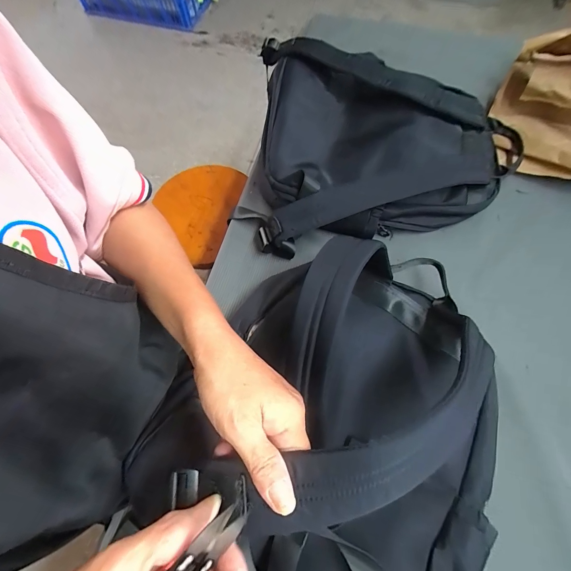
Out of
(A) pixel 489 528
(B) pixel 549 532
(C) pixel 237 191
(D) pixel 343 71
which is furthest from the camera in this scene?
(C) pixel 237 191

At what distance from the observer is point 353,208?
406 mm

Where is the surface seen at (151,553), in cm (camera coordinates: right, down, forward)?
(-6.8, 13.6, 15.4)

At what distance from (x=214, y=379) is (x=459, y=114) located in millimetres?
558

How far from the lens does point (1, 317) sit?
0.145m

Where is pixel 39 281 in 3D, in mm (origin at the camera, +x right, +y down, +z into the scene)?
(-123, -2, 152)

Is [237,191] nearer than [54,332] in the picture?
No

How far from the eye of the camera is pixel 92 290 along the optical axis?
17.3cm

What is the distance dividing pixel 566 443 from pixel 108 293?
20.55 inches

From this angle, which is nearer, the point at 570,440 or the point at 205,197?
the point at 570,440

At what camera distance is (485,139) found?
19.42 inches

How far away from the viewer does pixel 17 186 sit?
16.2 cm

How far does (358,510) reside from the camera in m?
0.180

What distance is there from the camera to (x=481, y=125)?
1.602 ft

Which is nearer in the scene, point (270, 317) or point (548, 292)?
point (270, 317)

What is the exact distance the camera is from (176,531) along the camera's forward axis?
0.161m

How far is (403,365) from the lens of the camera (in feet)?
1.151

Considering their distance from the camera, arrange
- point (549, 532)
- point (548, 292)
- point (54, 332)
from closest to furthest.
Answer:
point (54, 332), point (549, 532), point (548, 292)

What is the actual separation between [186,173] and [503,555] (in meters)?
0.946

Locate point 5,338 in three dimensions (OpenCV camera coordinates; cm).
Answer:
(-13.7, 2.6, 14.8)

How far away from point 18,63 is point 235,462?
0.250 meters

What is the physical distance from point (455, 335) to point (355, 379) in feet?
0.401

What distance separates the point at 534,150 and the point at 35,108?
602mm
